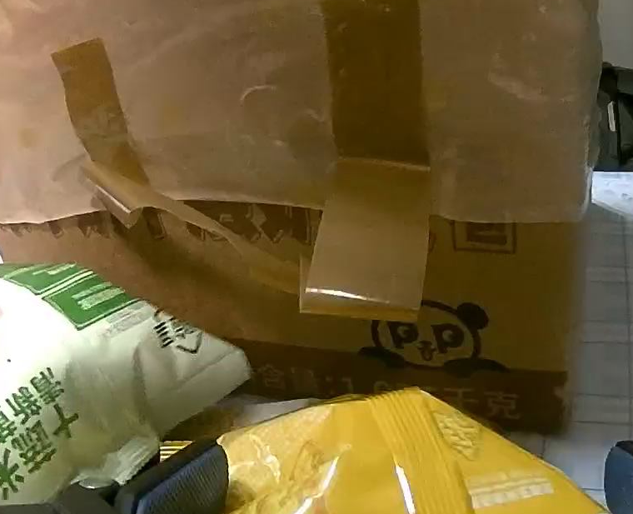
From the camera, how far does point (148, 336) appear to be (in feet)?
0.69

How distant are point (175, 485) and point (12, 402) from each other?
8.4cm

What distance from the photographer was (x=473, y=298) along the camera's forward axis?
20.6 centimetres

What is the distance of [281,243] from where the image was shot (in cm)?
22.6

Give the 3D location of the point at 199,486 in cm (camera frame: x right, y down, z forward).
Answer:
(-2.3, 4.3, 11.1)

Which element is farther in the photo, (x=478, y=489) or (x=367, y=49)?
(x=367, y=49)

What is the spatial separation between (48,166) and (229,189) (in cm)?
9.6

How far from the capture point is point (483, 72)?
6.37 inches

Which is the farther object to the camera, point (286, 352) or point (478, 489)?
point (286, 352)

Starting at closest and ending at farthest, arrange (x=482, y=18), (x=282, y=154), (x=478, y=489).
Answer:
(x=478, y=489), (x=482, y=18), (x=282, y=154)

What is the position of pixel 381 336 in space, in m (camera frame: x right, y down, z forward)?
(0.024, 0.030, 0.232)

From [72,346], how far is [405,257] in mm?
107

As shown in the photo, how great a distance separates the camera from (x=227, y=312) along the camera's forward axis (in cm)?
26.0

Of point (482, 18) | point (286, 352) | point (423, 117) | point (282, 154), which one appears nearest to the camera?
point (482, 18)

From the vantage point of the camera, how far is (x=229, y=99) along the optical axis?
19.8 centimetres

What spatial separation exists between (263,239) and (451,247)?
0.07m

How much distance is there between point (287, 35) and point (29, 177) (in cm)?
15.3

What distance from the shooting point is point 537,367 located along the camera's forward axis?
0.691 ft

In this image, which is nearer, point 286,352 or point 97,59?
point 97,59

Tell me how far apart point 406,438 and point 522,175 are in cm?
9.1

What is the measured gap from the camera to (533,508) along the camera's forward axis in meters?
0.10

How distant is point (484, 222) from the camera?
0.615 feet

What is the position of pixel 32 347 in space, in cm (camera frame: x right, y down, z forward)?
(-8.8, 2.6, 17.6)
